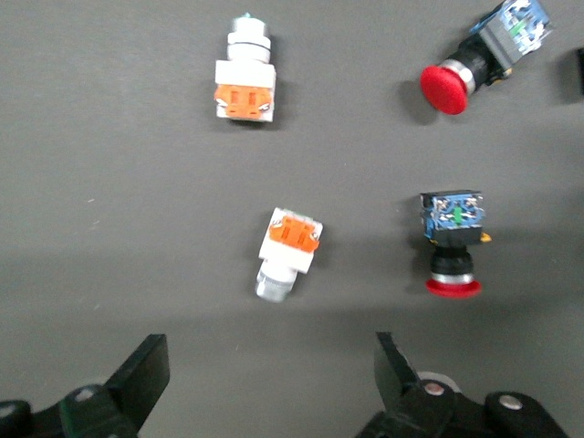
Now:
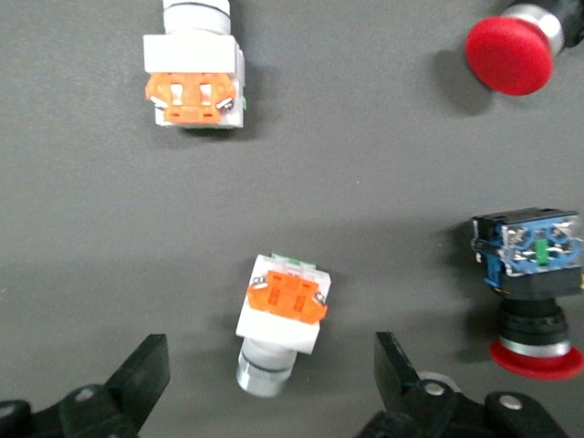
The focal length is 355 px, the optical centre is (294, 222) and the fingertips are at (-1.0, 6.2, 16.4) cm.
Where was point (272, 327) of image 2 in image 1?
[283, 253]
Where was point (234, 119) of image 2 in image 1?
[268, 116]
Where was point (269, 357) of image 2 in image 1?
[279, 274]
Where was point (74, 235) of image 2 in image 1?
[147, 187]
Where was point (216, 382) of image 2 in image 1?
[238, 297]
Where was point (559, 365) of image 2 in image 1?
[465, 288]
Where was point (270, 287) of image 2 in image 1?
[283, 227]
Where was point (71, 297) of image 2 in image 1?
[141, 229]
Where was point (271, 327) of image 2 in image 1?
[282, 253]
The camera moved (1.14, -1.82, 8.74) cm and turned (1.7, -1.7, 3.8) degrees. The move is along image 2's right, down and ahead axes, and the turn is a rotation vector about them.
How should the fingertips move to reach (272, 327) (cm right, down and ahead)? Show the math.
Same point in image 1: (283, 253)
Lens distortion: small
Without the rotation = (283, 253) rotated by (-1.7, 1.7, -3.8) degrees = (296, 264)
Shift in y = 264 − 327 = -63 px
Pixels from centre = 264 − 222 = 42 px
Depth = (focal length × move down − pixels from centre × move ahead) / shift = (355 × (-1.82) − 42 × 8.74) / (-63) = (-646.1 − 367.08) / (-63) = -1013.18 / (-63) = 16.1 cm
Right of the camera = (x − centre x) × depth / focal length = (272 − 294) × 16.1 / 355 = -1.0 cm
Down from the camera = (y − centre y) × depth / focal length = (327 − 222) × 16.1 / 355 = 4.8 cm
From the fingertips = (right, down, depth) − fingertips = (-1.0, 4.8, 16.1) − (-1.0, 6.2, 16.4) = (0.0, -1.4, -0.3) cm
If I closed now, would that point be between the fingertips? maybe
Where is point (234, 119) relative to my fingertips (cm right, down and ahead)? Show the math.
Same point in image 1: (268, 116)
Lens distortion: small
Without the rotation = (268, 116) rotated by (-1.7, 1.7, -3.8) degrees = (272, 129)
Shift in x = 272 − 234 = 38 px
Pixels from centre = 272 − 294 = -22 px
Depth = (focal length × move right − pixels from centre × move ahead) / shift = (355 × 1.14 − (-22) × 8.74) / 38 = (404.7 − (-192.28)) / 38 = 596.98 / 38 = 15.7 cm
Right of the camera = (x − centre x) × depth / focal length = (234 − 294) × 15.7 / 355 = -2.7 cm
Down from the camera = (y − centre y) × depth / focal length = (119 − 222) × 15.7 / 355 = -4.6 cm
From the fingertips = (right, down, depth) − fingertips = (-2.7, -4.6, 15.7) − (-1.0, 6.2, 16.4) = (-1.7, -10.8, -0.7) cm
If I closed now, would that point be between the fingertips? no
